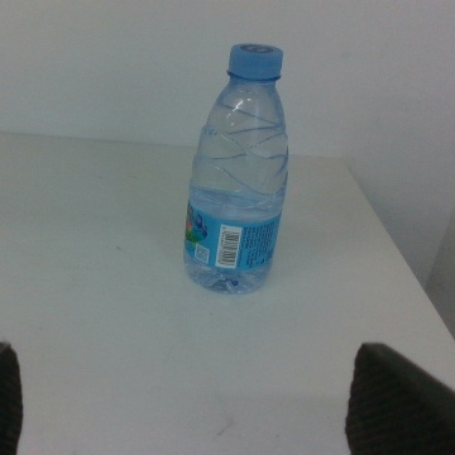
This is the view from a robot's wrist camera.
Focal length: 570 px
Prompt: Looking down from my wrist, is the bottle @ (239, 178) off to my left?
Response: No

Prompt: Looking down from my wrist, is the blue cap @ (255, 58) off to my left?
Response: No

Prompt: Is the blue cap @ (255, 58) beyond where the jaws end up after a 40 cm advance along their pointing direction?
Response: No

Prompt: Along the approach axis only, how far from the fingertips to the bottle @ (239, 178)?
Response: Estimated 25.9 cm.

